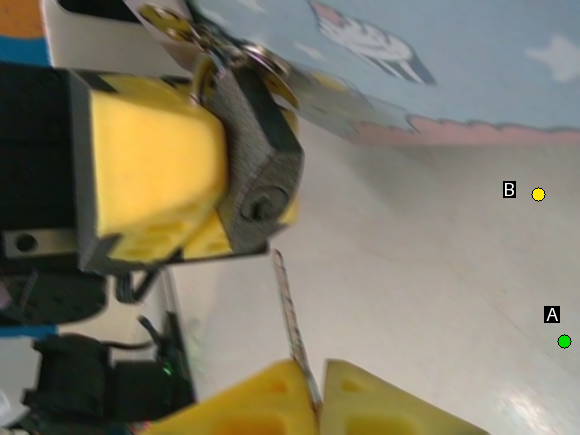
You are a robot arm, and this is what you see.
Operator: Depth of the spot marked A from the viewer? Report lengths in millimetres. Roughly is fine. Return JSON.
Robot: {"value_mm": 124}
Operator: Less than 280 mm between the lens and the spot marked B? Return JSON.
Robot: {"value": true}
